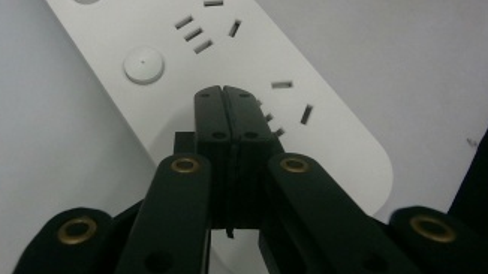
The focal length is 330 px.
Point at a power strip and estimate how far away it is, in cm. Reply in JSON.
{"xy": [174, 33], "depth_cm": 12.2}
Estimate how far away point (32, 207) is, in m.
0.133
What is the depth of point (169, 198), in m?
0.063
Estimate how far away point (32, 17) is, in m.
0.160
